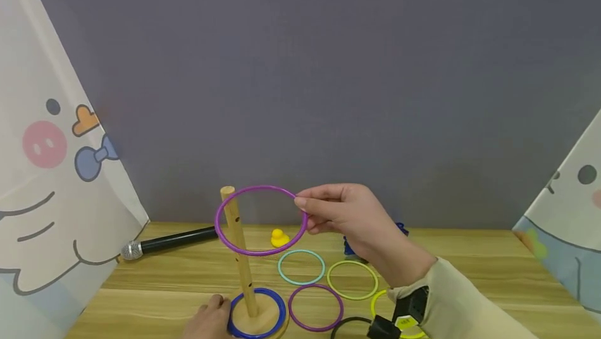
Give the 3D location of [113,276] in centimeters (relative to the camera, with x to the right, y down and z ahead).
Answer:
(-43.0, 27.3, 61.8)

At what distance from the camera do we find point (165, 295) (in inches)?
22.65

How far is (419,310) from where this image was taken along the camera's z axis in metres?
0.277

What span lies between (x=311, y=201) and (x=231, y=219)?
129 mm

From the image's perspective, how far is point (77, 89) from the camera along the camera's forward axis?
1.730 ft

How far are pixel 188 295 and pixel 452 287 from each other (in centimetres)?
51.8

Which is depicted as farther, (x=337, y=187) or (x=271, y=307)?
(x=271, y=307)

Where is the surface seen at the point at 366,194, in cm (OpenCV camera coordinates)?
(7.6, 3.3, 33.6)

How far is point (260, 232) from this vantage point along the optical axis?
0.779m

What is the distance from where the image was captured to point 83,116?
545mm

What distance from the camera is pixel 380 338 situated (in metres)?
0.290

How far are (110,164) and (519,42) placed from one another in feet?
6.442

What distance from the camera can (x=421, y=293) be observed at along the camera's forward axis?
28.0 cm

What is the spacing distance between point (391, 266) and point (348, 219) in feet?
0.222

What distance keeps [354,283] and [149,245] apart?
19.95 inches

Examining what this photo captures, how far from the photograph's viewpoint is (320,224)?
14.01 inches

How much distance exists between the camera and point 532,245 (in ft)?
2.337

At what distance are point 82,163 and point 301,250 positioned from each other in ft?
1.706

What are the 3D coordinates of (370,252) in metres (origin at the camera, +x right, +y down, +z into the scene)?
(0.074, 0.098, 0.303)
